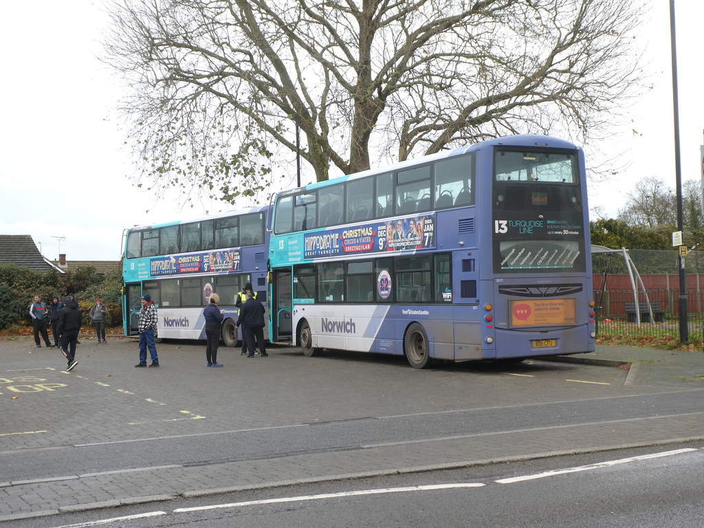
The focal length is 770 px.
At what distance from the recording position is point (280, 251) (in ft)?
70.8

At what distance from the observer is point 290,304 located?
72.7ft

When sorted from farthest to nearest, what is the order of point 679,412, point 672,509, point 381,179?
point 381,179, point 679,412, point 672,509

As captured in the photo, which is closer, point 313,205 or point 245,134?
point 313,205

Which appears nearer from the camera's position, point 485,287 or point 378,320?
point 485,287

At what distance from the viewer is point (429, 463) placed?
7.09m

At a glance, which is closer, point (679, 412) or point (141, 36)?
point (679, 412)

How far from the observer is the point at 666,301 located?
27922 mm

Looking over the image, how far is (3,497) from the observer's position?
6164 millimetres

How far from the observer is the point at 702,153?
47.4 ft

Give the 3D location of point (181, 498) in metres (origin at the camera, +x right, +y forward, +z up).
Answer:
(-1.34, 6.04, -1.84)

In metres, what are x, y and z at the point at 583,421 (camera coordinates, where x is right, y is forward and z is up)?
(2.77, 9.21, -1.89)

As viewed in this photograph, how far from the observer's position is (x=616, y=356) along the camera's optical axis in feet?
57.2

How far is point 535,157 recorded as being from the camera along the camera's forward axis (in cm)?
1494

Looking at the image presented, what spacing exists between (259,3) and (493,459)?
20.3 m

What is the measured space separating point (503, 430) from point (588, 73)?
17042 mm

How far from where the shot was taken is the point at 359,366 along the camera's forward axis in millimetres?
17828

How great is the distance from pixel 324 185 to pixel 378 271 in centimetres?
312

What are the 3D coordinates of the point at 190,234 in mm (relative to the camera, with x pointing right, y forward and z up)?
(-5549, 26469, 1029)

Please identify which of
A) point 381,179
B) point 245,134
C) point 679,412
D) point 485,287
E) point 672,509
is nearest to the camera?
point 672,509

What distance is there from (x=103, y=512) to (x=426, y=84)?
62.7ft

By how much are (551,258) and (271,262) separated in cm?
942

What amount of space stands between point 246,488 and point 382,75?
62.1 feet
